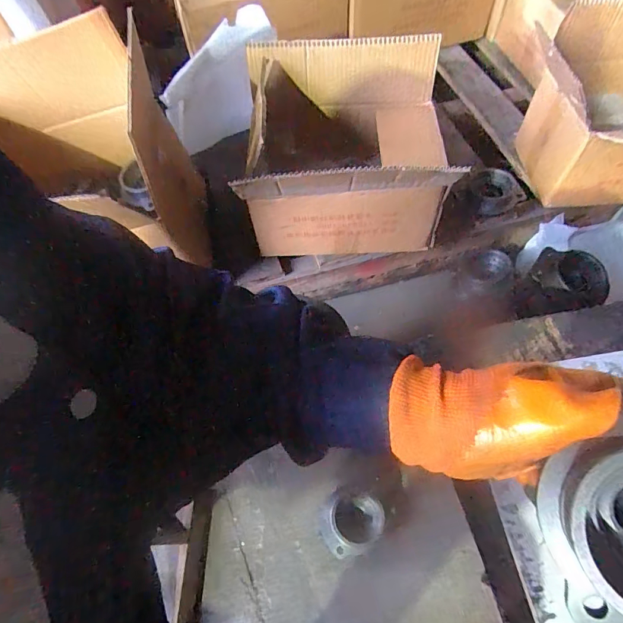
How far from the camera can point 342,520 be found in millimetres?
667

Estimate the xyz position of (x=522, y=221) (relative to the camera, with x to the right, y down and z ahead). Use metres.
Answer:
(0.419, -0.179, 0.811)

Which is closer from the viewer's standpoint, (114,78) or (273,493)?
(114,78)

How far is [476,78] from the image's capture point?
1.036m

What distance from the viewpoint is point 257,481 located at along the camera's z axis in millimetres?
717

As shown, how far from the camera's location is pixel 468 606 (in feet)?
2.043

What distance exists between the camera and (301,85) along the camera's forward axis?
0.671m

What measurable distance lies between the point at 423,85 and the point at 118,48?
1.514 feet

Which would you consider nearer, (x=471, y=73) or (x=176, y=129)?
(x=176, y=129)

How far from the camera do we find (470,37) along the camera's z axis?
0.975 m

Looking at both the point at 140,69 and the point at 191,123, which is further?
the point at 191,123

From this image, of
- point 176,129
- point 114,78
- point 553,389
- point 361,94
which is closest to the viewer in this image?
point 553,389

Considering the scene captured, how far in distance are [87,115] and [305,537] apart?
0.774 meters

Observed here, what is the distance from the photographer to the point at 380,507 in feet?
2.156

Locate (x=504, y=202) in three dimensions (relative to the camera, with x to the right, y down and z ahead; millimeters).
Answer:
(353, -200, 746)

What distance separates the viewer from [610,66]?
74.5 cm

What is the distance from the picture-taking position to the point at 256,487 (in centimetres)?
71.3

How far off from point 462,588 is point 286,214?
25.59 inches

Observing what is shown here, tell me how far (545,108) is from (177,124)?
0.677 meters

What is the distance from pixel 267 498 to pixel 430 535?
0.908 ft

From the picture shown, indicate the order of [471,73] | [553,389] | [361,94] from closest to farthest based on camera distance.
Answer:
1. [553,389]
2. [361,94]
3. [471,73]

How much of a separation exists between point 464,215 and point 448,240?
0.181 ft

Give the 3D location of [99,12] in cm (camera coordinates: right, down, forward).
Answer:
(-27.2, -38.3, 52.3)
